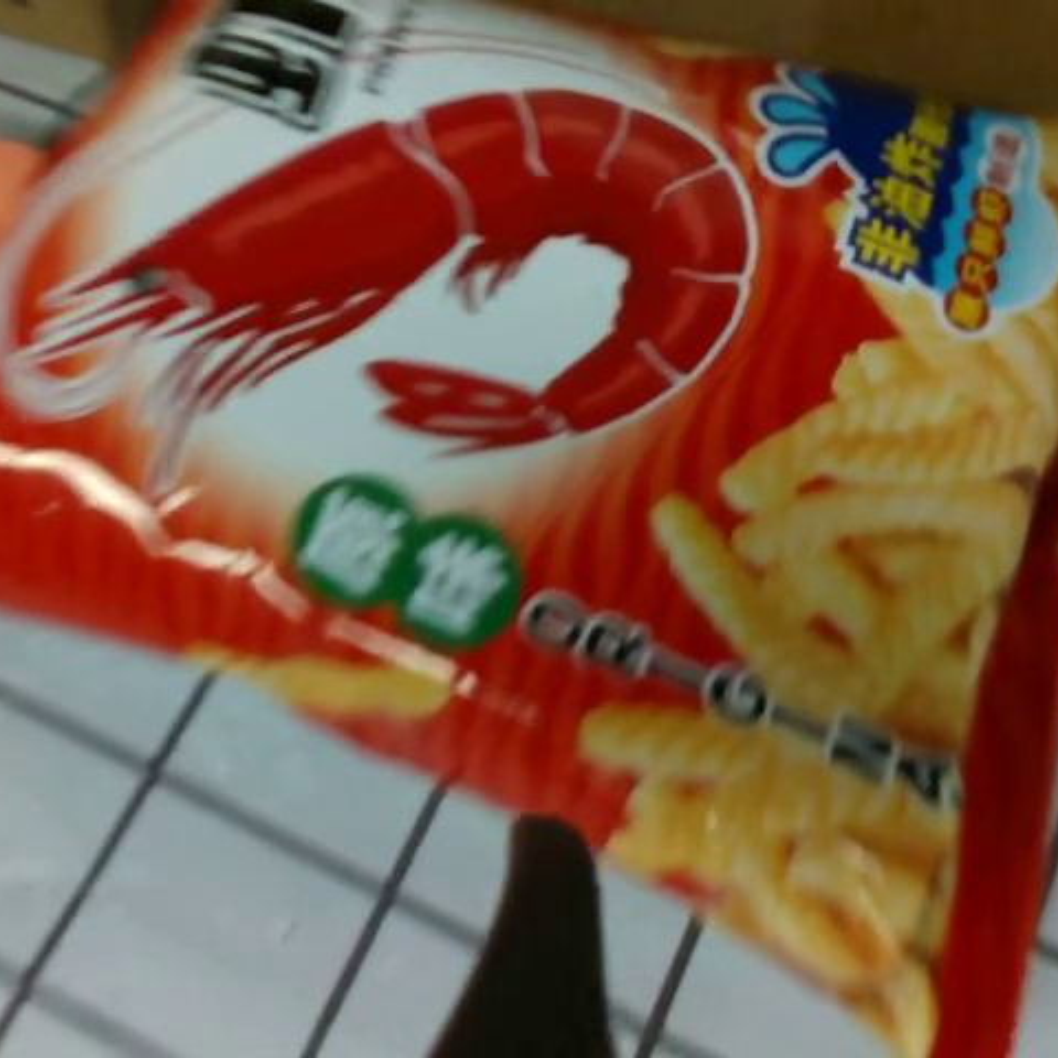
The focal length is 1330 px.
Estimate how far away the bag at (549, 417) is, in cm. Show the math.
Actual size ≈ 12.4 cm
Edge pixels: (399, 760), (711, 49)
Size in the image = √((711 − 399)² + (760 − 49)²) = 776 px
Depth = focal length × actual size ÷ size in the image = 1330 × 12.4 ÷ 776 = 21.3 cm
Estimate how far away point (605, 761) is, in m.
0.19
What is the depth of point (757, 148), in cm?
20.7
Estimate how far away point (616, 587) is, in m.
0.19
